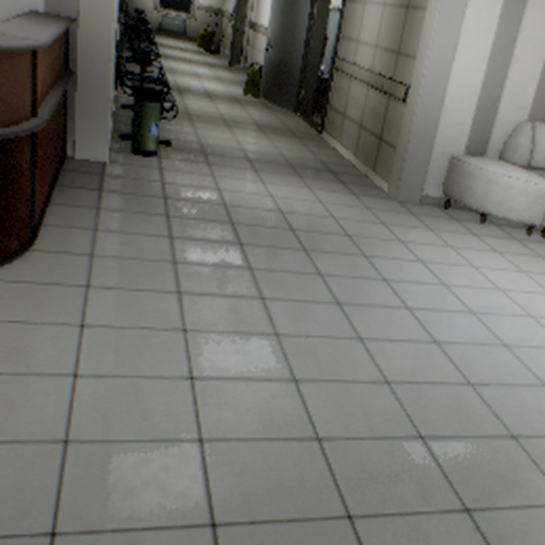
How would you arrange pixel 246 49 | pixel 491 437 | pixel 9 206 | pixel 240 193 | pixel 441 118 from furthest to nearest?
pixel 246 49, pixel 441 118, pixel 240 193, pixel 9 206, pixel 491 437

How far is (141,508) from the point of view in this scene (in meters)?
2.38

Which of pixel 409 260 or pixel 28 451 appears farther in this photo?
pixel 409 260

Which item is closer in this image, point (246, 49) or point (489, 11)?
point (489, 11)

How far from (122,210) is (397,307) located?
2312 millimetres

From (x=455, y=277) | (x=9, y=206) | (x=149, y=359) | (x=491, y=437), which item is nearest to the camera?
(x=491, y=437)

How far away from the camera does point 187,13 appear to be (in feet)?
77.0

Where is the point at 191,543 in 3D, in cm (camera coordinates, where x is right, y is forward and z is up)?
(-26, 224, -91)

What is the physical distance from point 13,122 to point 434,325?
8.85 feet

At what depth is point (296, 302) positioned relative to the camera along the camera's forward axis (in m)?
4.28

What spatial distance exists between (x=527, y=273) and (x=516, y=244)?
96 centimetres

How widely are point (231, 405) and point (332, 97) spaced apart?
791 cm

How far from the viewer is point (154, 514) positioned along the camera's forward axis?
7.73 ft

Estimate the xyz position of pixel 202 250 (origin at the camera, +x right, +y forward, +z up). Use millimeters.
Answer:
(-458, 4914, 138)

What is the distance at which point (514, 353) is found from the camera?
403 centimetres

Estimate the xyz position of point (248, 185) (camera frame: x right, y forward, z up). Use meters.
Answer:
(-0.19, 6.89, 0.84)

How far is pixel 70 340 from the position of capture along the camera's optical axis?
344 cm

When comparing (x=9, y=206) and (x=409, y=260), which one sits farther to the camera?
(x=409, y=260)

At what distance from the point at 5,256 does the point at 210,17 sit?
21.0 meters

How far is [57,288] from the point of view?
398 cm

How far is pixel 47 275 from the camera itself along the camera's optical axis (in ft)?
13.5

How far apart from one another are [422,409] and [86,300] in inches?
75.6

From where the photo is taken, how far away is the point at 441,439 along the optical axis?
9.87ft
